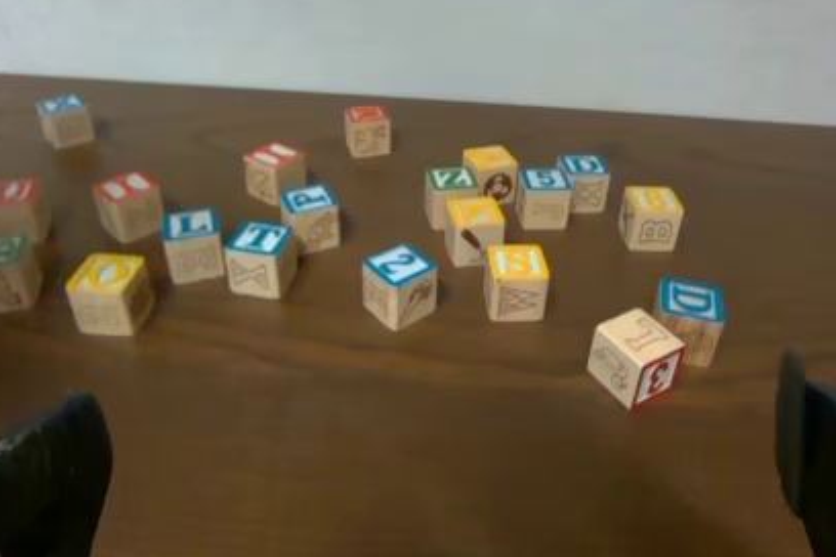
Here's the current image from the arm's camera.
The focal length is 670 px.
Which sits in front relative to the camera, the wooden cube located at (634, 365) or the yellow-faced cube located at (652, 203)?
The wooden cube
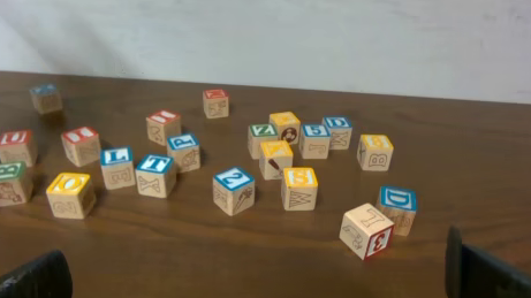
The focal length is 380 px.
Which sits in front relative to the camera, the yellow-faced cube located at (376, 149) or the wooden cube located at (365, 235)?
The wooden cube
